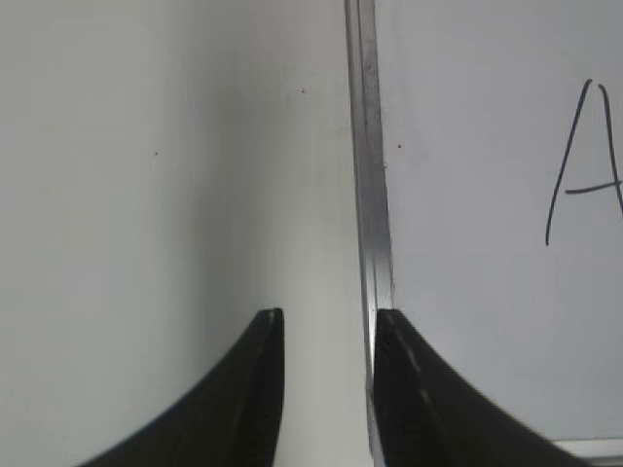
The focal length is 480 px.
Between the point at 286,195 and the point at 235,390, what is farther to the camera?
the point at 286,195

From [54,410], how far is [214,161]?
199 mm

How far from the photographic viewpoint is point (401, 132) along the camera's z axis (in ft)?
1.049

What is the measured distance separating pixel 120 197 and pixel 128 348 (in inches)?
4.08

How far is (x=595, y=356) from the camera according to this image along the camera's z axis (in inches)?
11.86

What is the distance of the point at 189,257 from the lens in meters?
0.327

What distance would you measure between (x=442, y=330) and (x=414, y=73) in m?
0.170

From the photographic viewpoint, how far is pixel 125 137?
0.336 meters

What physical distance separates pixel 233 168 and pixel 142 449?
0.274 meters

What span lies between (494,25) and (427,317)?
198 mm

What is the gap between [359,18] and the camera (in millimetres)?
329

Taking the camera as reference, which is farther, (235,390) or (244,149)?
(244,149)

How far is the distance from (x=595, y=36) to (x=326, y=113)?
182 millimetres

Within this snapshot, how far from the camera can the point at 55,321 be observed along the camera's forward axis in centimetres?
33.0

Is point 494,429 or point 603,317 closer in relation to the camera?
point 494,429

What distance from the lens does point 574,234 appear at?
30.7 centimetres

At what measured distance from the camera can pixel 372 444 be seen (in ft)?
1.019

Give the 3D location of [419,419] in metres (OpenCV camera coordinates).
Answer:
(0.017, 0.032, 0.077)

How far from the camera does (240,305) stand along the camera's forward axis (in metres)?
0.323

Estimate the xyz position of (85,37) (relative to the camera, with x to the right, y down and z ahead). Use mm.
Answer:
(-161, -128, 344)

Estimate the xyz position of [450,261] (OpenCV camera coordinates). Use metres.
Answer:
(0.090, 0.028, 0.312)
